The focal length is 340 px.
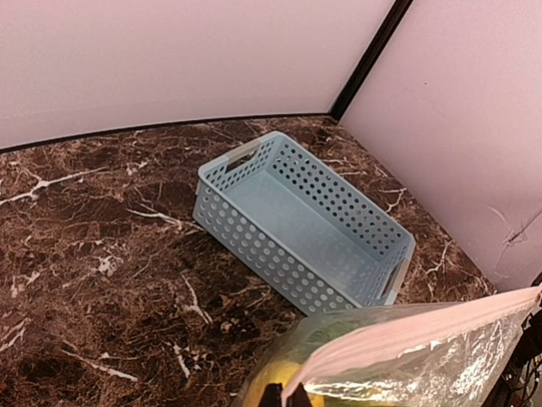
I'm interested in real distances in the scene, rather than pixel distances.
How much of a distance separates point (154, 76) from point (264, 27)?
23.3cm

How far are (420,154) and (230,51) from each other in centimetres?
55.0

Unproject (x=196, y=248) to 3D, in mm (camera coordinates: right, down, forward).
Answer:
(-98, 59, 447)

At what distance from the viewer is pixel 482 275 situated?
27.45 inches

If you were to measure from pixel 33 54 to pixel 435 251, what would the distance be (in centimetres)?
81.3

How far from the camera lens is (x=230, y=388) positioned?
331 millimetres

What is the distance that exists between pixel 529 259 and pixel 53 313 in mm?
939

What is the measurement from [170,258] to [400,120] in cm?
71.6

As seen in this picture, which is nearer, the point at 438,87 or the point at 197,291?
the point at 197,291

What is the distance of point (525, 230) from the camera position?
668mm

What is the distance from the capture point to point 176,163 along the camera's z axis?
546mm

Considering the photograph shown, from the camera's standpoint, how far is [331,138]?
0.833m

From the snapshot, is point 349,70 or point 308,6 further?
point 349,70

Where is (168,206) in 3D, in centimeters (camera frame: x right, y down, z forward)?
(-14.6, 0.3, 47.6)

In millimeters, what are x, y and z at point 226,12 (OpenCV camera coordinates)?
(-77, -332, 532)

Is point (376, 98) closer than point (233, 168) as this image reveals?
No

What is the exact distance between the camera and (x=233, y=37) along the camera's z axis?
583 millimetres

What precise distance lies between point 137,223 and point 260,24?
0.430 metres

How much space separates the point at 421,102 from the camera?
0.811 m

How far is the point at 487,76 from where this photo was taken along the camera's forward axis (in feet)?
2.188

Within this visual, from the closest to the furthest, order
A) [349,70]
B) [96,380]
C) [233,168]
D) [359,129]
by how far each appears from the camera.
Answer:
[96,380] < [233,168] < [349,70] < [359,129]

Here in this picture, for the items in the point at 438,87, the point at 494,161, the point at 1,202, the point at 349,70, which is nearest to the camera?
the point at 1,202

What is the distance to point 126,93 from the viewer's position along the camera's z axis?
53.1cm
